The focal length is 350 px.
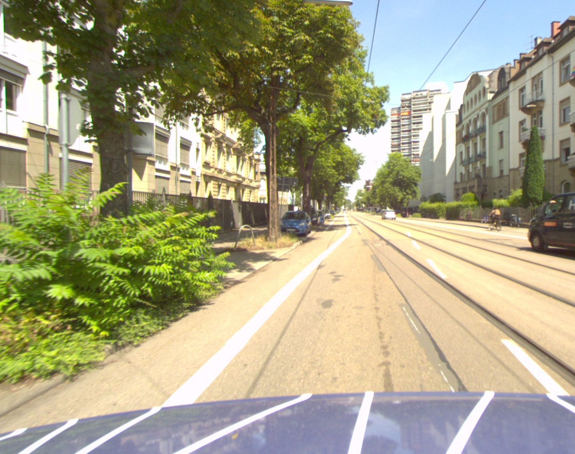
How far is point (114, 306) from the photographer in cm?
504

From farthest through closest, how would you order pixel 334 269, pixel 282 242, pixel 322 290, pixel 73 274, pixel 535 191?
pixel 535 191 → pixel 282 242 → pixel 334 269 → pixel 322 290 → pixel 73 274

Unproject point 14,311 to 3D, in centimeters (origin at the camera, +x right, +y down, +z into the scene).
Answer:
(-270, 86, 447)

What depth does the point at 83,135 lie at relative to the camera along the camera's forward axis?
67.9 ft

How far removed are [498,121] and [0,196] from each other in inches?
1722

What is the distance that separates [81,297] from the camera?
4.72 m

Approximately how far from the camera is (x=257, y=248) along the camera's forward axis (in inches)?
556

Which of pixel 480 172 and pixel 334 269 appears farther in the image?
pixel 480 172

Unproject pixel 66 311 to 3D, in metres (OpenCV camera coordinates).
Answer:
(-2.26, 0.89, 4.50)

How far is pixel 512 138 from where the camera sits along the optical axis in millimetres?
34495

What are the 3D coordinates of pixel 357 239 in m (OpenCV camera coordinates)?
(3.73, 0.64, 18.10)

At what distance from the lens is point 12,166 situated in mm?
16794

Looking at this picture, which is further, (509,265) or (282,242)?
(282,242)

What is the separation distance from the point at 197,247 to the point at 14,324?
9.08 ft

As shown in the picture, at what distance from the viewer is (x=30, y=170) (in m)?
17.5

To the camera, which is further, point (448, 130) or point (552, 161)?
point (448, 130)

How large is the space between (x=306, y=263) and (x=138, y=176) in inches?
712

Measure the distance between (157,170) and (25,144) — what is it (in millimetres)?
10146

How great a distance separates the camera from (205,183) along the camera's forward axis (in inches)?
1406

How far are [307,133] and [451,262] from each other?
53.6 ft

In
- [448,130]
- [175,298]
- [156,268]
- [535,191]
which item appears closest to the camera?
[156,268]

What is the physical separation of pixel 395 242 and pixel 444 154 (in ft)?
208

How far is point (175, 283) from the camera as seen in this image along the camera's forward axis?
5678 millimetres
